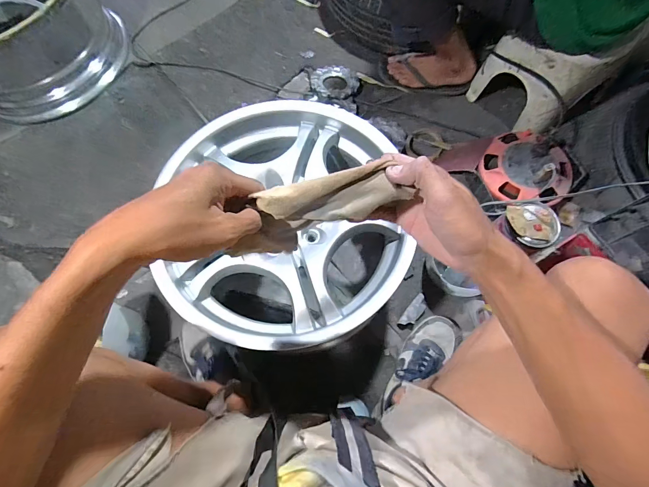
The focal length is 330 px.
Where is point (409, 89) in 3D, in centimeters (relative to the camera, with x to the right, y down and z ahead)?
(23.9, -43.4, 93.0)

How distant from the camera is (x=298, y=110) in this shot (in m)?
0.67

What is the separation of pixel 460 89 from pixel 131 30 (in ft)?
3.43

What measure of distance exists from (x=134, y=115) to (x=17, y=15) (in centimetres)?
36.0

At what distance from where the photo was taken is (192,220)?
0.762ft

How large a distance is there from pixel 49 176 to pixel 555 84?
1.24 meters

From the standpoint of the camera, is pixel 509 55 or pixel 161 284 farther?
pixel 509 55

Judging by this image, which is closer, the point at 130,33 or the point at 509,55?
the point at 509,55

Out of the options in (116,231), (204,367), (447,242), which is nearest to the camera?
(116,231)

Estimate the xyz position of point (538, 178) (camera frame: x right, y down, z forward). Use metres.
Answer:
(0.459, -0.139, 0.710)

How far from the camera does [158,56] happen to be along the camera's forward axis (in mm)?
1026

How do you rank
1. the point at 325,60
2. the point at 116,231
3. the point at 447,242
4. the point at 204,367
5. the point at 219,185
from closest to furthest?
the point at 116,231 < the point at 219,185 < the point at 447,242 < the point at 204,367 < the point at 325,60

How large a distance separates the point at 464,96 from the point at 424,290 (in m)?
0.54

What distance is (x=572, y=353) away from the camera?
0.26m

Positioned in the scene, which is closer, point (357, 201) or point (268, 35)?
point (357, 201)

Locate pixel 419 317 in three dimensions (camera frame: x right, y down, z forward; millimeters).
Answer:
(210, 163, 734)

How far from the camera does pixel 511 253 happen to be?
277mm

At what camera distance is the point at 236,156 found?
694mm

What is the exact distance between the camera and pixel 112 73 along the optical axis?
1.03 meters

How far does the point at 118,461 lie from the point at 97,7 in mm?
1205

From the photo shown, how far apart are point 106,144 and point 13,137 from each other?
1.063 ft

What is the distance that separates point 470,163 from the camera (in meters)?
0.79

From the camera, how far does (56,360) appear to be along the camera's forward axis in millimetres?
211
